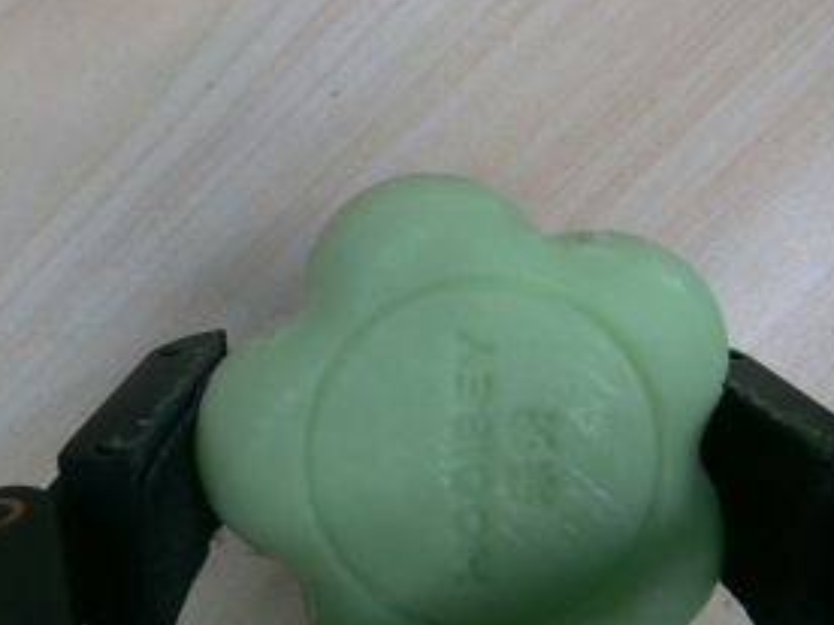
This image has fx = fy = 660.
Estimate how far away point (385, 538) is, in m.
0.072
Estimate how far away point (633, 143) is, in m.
0.134
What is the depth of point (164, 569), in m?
0.072
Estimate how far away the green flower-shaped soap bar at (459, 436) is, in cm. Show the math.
True size ≈ 5.7 cm
Edge pixels: (200, 429), (695, 444)
Size in pixels = √((695 - 200)² + (444 - 429)²) = 495 px
Depth = focal length · true size / size in pixels = 660 · 5.7 / 495 = 7.6 cm
